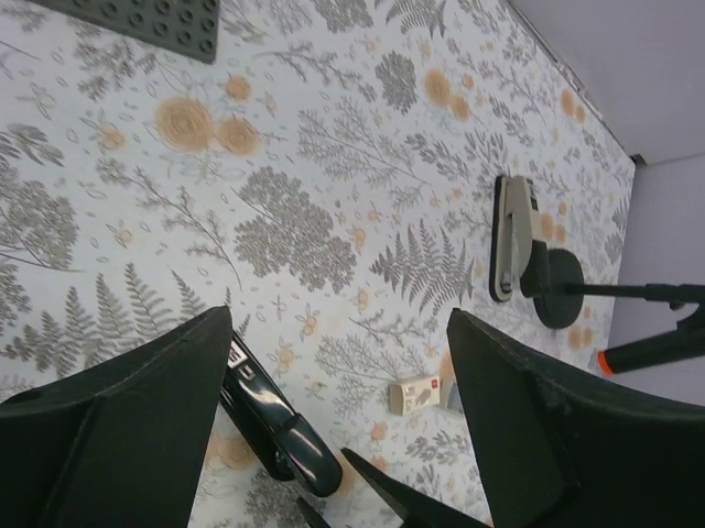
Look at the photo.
Question: Is the spot at (368, 299) more in the foreground than the spot at (227, 479)? (yes/no)
Answer: No.

Question: Relative to the camera, is the spot at (411, 408) nearer than the spot at (679, 42)? (yes/no)
Answer: Yes.

Question: Let me know whether the spot at (288, 265) is farther from the camera than 15 centimetres. (yes/no)
Answer: Yes.

Question: How far is the spot at (82, 217) from where the picture was taken? Roughly is fine.
Answer: 28 centimetres, roughly.

Question: Roughly how far is the spot at (368, 299) from the spot at (310, 431) in the actual scene? Roughly is fine.
Answer: Around 15 centimetres.

Question: Tell me how far into the scene the spot at (310, 431) sits, measured from the camera. Roughly is fine.
Answer: Somewhere near 30 centimetres.

Question: What's the distance between the spot at (679, 42) and the spot at (288, 265)? Roughly is fine.
Answer: Estimated: 62 centimetres.

Question: In the actual world, the spot at (227, 479) is how far from the spot at (411, 408)? Roughly is fine.
Answer: Approximately 18 centimetres.

